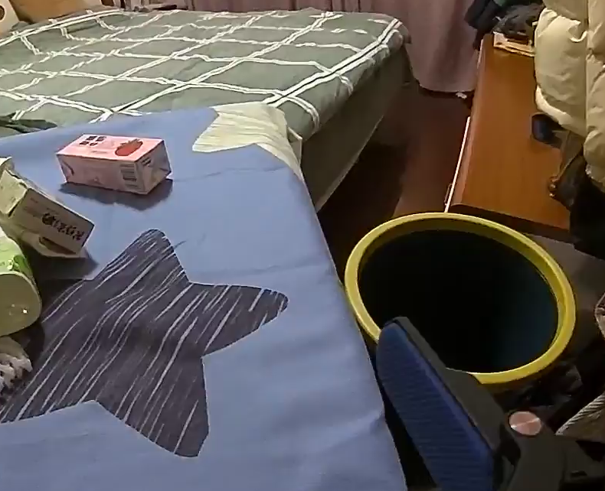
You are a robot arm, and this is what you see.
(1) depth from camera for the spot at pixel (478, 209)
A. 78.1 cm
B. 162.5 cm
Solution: A
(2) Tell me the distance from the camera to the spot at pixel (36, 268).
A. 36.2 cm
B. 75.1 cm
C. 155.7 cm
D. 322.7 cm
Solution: A
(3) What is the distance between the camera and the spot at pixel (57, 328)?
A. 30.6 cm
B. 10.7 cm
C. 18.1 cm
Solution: A
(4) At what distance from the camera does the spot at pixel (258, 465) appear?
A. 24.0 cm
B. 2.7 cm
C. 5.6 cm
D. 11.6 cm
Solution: A
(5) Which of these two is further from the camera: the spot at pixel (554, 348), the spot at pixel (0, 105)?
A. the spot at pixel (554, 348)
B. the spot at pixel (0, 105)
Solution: B
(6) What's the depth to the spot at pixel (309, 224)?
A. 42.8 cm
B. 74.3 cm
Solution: A
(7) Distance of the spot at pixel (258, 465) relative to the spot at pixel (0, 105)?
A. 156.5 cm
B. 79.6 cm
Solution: A
